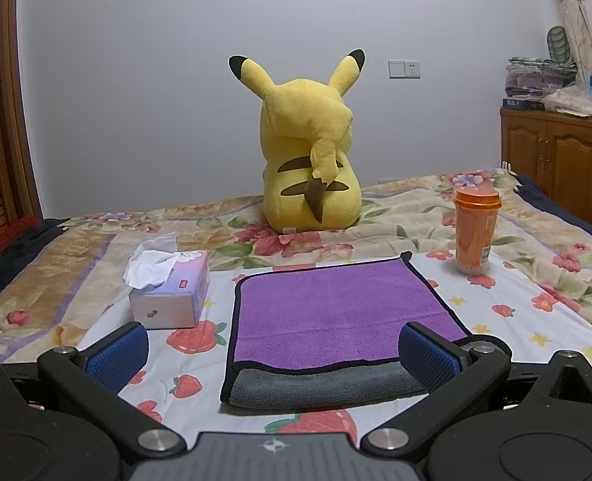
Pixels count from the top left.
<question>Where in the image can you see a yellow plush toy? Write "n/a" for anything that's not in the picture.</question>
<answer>(309, 166)</answer>
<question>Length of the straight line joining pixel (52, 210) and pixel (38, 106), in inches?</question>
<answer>Around 22.2 inches.</answer>
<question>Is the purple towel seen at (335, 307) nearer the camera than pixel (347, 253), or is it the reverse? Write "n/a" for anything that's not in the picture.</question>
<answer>The purple towel seen at (335, 307).</answer>
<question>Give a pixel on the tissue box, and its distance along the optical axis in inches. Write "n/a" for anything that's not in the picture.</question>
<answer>(168, 291), 19.0 inches</answer>
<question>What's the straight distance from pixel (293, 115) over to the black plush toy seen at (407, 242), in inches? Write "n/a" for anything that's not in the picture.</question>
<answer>n/a</answer>
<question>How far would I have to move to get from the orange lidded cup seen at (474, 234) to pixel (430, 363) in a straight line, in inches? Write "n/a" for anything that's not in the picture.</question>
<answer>Around 20.5 inches.</answer>
